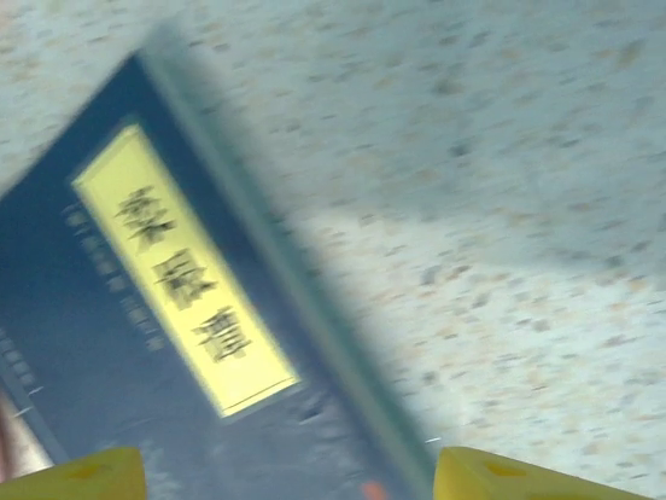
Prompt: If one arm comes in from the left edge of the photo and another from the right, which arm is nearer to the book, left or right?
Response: left

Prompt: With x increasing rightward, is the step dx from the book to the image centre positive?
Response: yes

